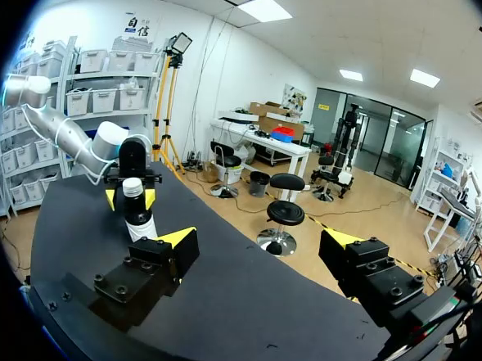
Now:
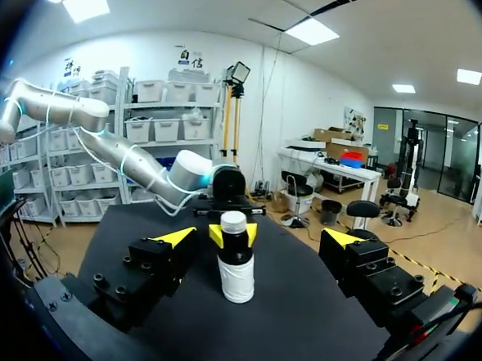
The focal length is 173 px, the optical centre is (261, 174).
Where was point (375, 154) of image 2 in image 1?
[311, 131]
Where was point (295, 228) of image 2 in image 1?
[224, 198]
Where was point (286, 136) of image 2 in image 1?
[220, 107]
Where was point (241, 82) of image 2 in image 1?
[181, 52]
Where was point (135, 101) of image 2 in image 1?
[78, 71]
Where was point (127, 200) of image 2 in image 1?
[66, 176]
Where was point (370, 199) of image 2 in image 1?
[297, 173]
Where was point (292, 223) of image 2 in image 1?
[221, 192]
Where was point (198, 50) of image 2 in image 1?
[147, 18]
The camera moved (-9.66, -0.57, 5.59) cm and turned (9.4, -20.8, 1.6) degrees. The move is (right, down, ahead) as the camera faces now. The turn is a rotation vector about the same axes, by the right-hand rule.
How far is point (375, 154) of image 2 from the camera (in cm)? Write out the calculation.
In image 1: (311, 131)
Lens distortion: too large to triangulate
Depth: about 345.8 cm
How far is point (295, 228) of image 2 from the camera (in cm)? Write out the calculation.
In image 1: (224, 198)
Lens distortion: small
Corrected for the turn = (224, 198) rotated by (-9.4, 20.8, -1.6) degrees = (289, 228)
Shift in x = 289 - 295 = -6 px, too small to triangulate
Depth: about 191.8 cm
